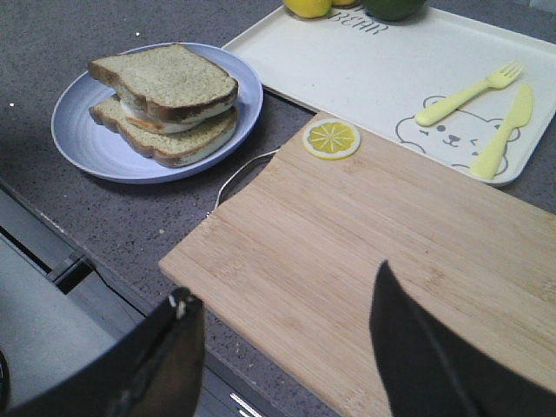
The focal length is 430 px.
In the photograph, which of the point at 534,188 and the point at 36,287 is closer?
the point at 534,188

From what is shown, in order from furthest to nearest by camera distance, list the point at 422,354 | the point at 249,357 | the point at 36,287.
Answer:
1. the point at 36,287
2. the point at 249,357
3. the point at 422,354

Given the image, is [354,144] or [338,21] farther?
[338,21]

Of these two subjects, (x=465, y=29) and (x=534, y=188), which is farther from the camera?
(x=465, y=29)

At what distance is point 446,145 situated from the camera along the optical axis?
443 mm

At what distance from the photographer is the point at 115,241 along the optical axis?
39.0cm

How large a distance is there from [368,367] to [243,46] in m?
0.437

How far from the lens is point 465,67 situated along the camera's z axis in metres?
0.524

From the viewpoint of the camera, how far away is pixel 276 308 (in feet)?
1.063

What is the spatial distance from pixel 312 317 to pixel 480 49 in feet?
1.393

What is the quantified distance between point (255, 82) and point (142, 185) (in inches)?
6.62

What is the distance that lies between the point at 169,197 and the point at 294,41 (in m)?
0.293

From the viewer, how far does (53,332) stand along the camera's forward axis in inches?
51.35

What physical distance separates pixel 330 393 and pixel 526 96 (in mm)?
394

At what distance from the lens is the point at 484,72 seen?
51.4 centimetres

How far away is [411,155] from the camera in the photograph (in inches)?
16.42

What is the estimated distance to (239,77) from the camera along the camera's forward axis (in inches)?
19.87

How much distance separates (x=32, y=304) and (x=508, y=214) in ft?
4.685

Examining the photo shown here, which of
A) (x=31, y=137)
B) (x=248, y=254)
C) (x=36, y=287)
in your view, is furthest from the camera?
(x=36, y=287)

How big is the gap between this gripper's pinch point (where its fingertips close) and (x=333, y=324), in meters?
0.211

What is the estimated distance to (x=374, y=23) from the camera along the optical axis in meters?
0.594

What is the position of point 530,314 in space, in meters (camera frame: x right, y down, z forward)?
(0.185, 0.084, 0.313)

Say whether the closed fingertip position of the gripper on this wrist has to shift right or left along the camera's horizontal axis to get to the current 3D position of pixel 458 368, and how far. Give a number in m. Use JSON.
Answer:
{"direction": "right", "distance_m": 0.027}

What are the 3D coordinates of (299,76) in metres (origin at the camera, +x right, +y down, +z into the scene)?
(0.029, -0.149, 0.527)

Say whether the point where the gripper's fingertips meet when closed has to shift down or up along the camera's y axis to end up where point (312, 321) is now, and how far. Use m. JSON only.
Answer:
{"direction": "down", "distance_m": 0.059}

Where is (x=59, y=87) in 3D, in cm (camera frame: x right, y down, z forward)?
(-27.1, -14.0, 54.3)

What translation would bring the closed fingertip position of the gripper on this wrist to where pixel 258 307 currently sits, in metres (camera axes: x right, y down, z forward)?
(-0.016, 0.051, 0.209)
